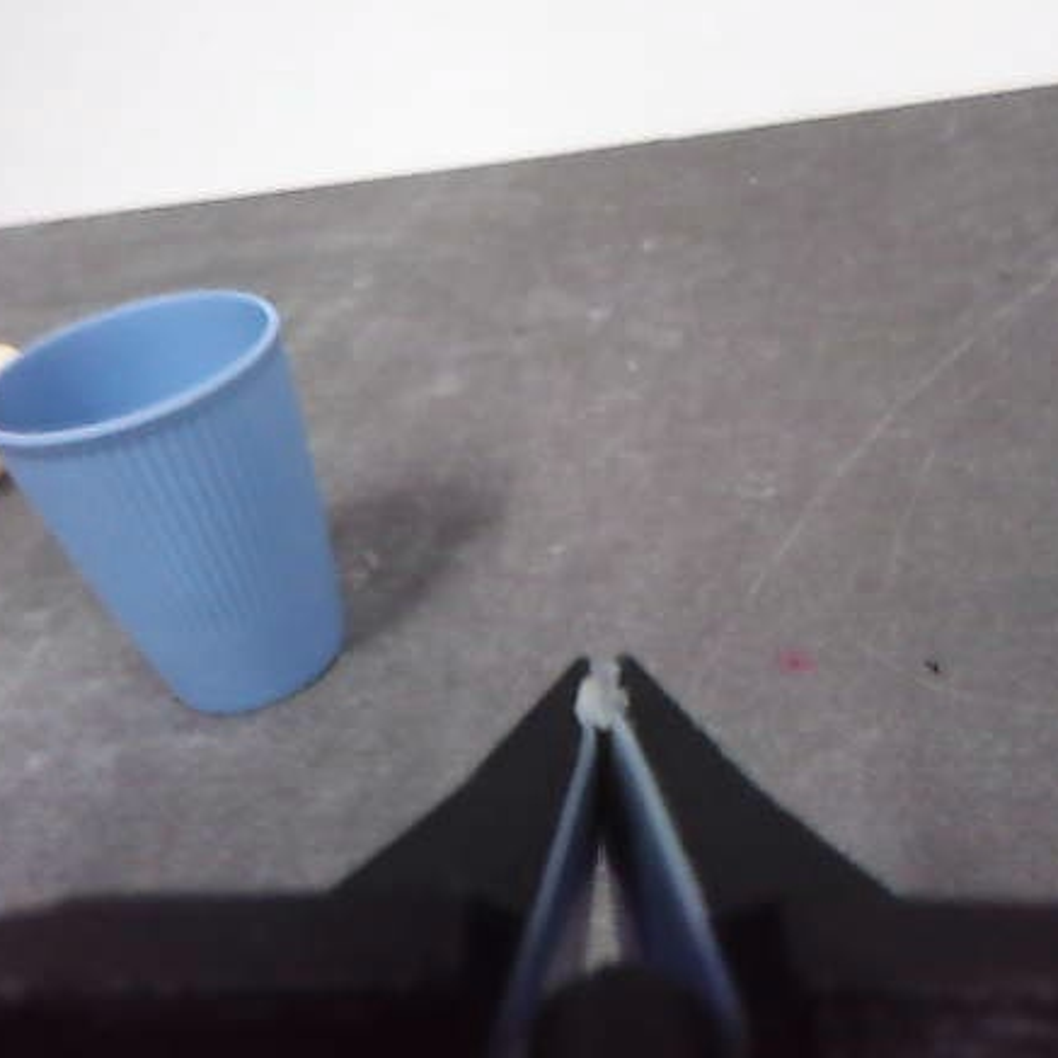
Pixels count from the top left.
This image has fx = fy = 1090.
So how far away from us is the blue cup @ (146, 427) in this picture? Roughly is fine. Somewhere near 0.26 m.
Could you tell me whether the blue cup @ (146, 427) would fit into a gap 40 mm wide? No
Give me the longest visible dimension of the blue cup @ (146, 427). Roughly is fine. I'd guess 0.12 m.
